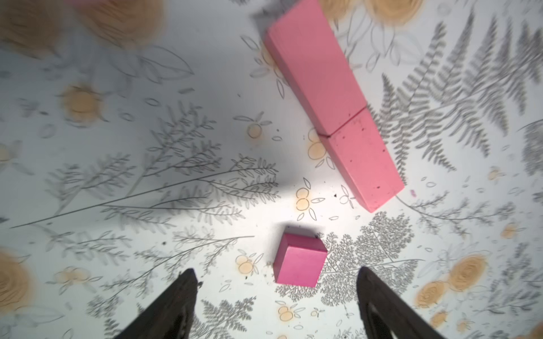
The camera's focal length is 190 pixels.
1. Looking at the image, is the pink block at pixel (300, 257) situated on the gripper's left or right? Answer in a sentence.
Aligning the TCP with the pink block at pixel (300, 257) requires a shift to the right.
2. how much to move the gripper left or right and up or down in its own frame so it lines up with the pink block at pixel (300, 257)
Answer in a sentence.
The alignment correction needed for the pink block at pixel (300, 257) in the gripper's own frame is 0.018 m to the right and 0.021 m down.
